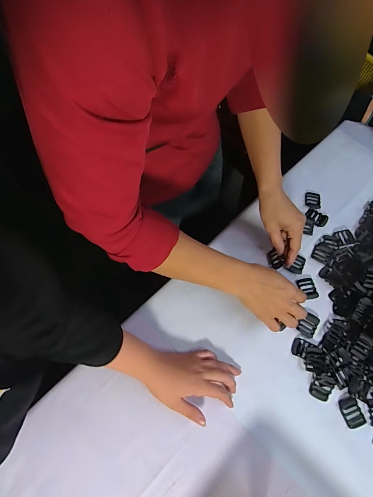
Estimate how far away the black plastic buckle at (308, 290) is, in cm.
51.7
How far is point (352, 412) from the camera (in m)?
0.443
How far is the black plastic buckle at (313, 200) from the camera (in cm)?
59.5
